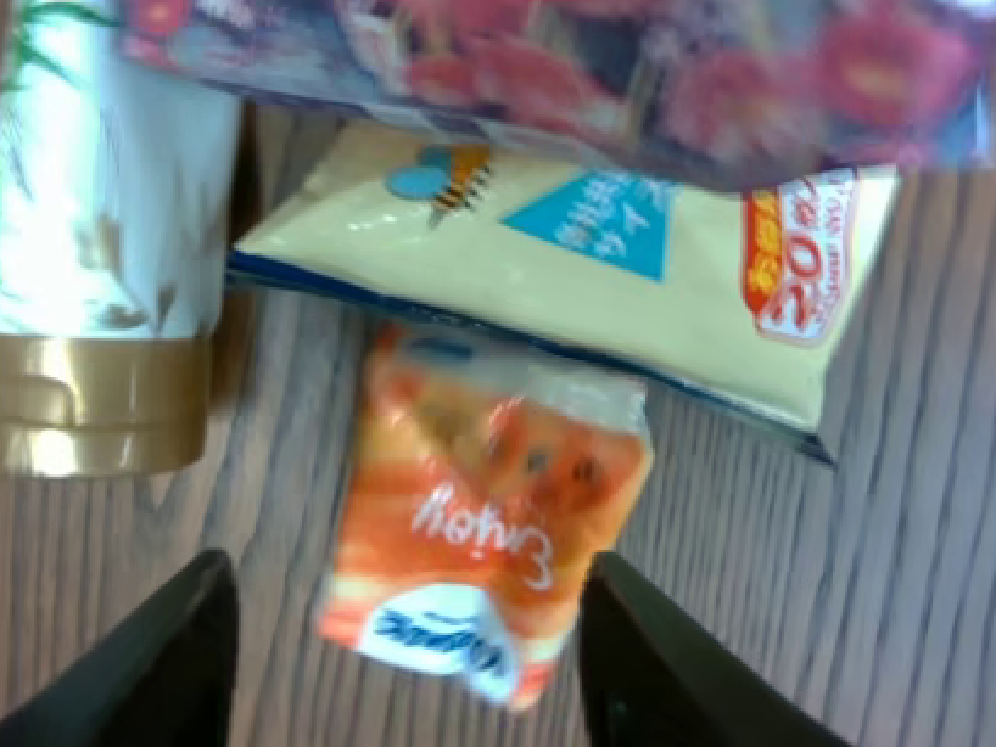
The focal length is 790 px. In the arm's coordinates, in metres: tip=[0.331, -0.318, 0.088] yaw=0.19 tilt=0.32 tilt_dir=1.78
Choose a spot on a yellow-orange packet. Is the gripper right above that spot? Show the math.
Yellow-orange packet: pixel (500, 453)
Going straight down, the gripper lands at: (407, 446)
Gap right in the image ≈ 0.018 m
Gap up in the image ≈ 0.000 m
Image right, in the arm's axes = (cos(yaw), sin(yaw)) = (cos(0.19), sin(0.19)) = (0.982, 0.189)
Image up, in the arm's axes = (-sin(yaw), cos(yaw)) = (-0.189, 0.982)
Move = gap right × image right + gap up × image up = 0.018 × (0.982, 0.189) + 0.000 × (-0.189, 0.982) = (0.018, 0.003) m
Target = tip + move = (0.331, -0.318) + (0.018, 0.003) = (0.349, -0.315) m
Distance to move = √(0.018² + 0.003²) = 0.018 m
Lined up (within 0.02 m)? 0.018 < 0.02, so yes
